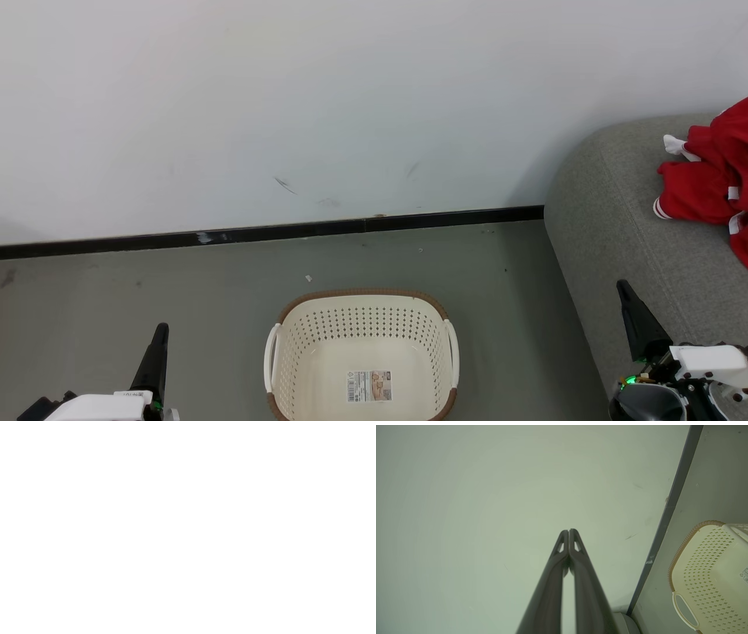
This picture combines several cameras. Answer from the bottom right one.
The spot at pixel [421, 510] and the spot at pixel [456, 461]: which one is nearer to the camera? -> spot at pixel [456, 461]
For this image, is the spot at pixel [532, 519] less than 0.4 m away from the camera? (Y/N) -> N
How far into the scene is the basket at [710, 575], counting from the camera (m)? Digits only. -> 0.440
